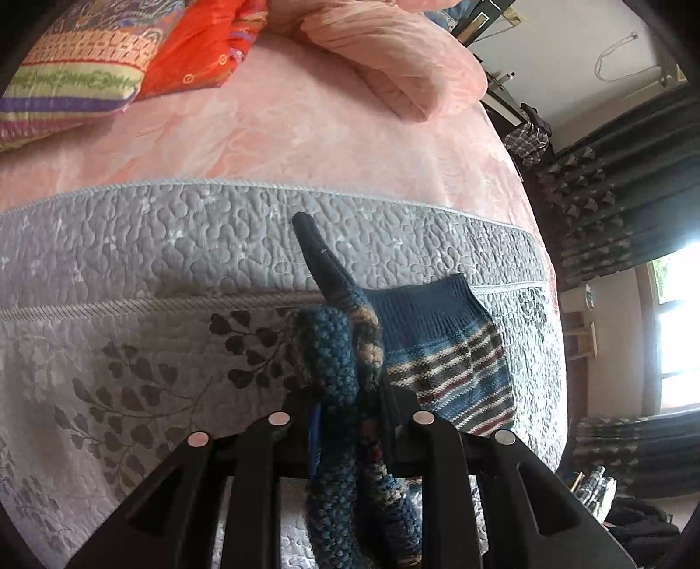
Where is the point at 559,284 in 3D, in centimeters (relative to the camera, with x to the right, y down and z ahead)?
(175.9, -11.1, 175.5)

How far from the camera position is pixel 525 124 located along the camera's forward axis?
1.248 m

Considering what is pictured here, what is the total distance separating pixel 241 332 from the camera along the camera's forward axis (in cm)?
26.3

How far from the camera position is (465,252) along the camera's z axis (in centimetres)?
44.5

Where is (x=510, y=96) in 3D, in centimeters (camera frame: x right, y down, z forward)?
(104.0, -130.5, 113.2)

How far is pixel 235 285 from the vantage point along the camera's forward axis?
0.269 metres

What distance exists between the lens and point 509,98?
1.097 meters

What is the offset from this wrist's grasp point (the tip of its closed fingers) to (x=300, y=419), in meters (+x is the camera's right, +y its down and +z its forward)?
(-0.016, 0.004, -0.051)

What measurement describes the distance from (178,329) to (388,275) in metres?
0.270

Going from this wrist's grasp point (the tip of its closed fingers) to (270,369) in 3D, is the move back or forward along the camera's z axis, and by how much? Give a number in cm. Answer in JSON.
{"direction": "forward", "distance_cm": 13.7}

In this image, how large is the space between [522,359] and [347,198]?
0.483m

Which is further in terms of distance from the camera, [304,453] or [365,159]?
[365,159]

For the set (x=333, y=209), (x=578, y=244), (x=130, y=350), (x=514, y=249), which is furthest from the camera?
(x=578, y=244)

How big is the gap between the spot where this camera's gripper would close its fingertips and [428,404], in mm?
235

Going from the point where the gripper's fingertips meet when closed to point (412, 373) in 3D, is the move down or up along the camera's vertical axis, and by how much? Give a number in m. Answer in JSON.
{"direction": "down", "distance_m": 0.057}

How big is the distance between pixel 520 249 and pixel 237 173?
638mm

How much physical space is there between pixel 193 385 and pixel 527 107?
7.488 feet

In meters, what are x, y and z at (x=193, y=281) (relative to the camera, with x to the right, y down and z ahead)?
(-0.164, -0.018, 0.248)

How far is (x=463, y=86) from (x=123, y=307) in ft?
2.256

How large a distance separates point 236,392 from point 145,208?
0.762ft

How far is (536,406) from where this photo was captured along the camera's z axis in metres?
0.498

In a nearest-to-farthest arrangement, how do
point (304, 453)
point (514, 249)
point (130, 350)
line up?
1. point (304, 453)
2. point (130, 350)
3. point (514, 249)

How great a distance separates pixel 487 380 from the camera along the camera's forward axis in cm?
37.8

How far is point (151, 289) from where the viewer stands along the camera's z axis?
8.83 inches

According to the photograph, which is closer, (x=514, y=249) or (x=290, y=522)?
(x=290, y=522)

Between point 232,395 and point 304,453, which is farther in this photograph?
point 232,395

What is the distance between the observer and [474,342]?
0.383 metres
